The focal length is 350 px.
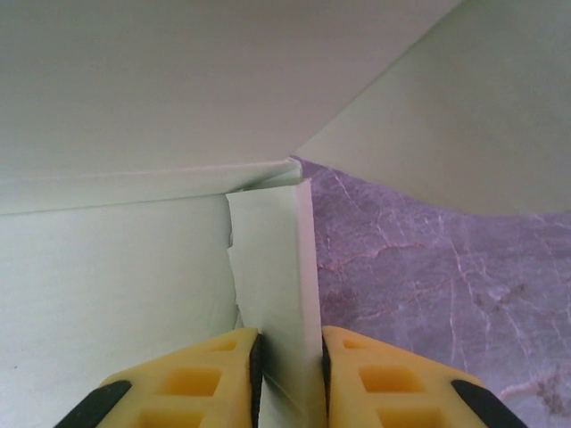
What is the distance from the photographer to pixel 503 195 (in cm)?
12.2

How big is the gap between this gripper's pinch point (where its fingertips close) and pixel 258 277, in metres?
0.02

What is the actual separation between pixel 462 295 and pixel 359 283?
0.04 meters

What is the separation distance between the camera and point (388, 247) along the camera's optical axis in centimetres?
12.0

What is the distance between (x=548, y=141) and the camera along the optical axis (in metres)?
0.12

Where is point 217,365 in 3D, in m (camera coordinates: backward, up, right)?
(-0.069, -0.031, -0.014)

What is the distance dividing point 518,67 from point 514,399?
11.6cm

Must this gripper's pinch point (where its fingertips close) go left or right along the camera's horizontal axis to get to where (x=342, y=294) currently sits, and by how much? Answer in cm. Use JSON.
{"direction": "right", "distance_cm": 1.8}

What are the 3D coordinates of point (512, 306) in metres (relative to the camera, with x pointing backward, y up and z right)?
(-0.118, -0.033, 0.076)

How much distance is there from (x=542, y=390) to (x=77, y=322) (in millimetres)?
156

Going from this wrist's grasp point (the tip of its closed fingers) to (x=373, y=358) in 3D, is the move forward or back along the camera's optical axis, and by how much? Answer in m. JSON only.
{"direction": "back", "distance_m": 0.022}

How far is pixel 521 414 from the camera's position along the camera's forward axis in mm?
115

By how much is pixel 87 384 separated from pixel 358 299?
93 millimetres

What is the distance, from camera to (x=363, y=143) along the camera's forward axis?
0.401 feet

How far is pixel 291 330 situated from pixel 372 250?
52mm

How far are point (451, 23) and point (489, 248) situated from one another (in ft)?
0.27

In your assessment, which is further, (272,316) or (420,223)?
(420,223)

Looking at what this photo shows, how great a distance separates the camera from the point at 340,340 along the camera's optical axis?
0.08m

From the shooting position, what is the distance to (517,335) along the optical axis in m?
0.12

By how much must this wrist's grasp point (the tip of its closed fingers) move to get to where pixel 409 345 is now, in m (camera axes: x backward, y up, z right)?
(-0.024, -0.010, 0.040)

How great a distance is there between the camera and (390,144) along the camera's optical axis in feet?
0.40

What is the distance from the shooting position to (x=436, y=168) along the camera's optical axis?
122 millimetres

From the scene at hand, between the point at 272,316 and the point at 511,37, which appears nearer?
the point at 272,316

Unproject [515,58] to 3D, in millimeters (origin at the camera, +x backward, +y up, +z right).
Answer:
(-125, 55, 82)
